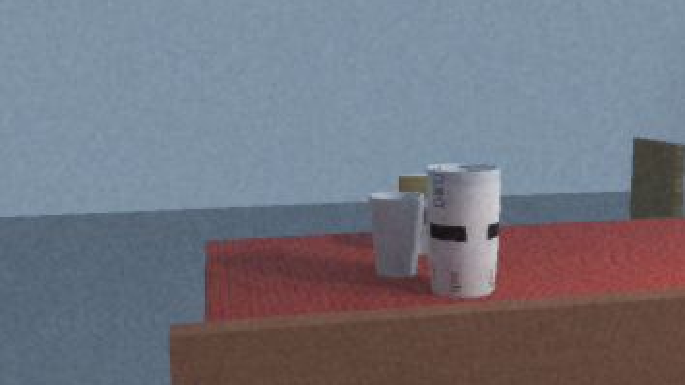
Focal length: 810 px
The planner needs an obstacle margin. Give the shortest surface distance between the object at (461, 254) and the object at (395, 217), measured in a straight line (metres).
About 0.03 m
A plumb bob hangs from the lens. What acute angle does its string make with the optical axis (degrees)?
About 82°
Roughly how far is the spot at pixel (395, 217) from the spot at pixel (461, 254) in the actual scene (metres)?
About 0.11 m
